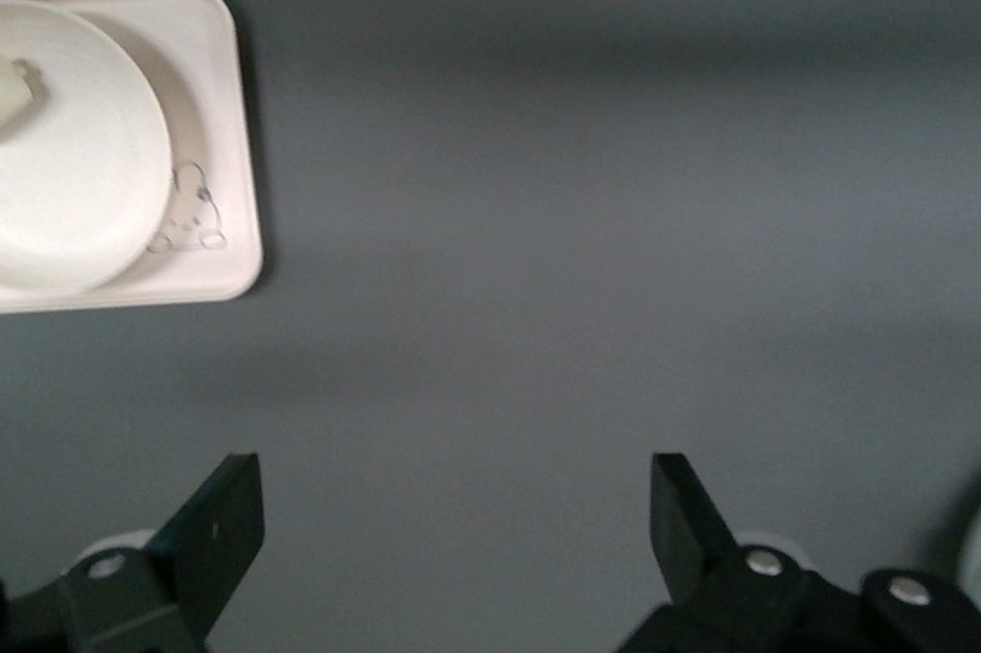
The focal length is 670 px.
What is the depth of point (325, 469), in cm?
51.3
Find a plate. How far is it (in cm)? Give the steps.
Position in the image: (45, 207)
Opposite edges: (52, 6), (52, 291)
Size in the image = 291 - 6 = 285 px
Physical size ≈ 20.2 cm
Depth = focal length · physical size / size in the image = 670 · 20.2 / 285 = 47.5 cm
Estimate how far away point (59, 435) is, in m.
0.51
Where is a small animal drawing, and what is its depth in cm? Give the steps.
Position in the image: (191, 227)
Opposite edges: (184, 162), (187, 249)
Size in the image = √((187 - 184)² + (249 - 162)²) = 87 px
Physical size ≈ 6.3 cm
Depth = focal length · physical size / size in the image = 670 · 6.3 / 87 = 48.5 cm
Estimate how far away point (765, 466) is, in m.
0.51
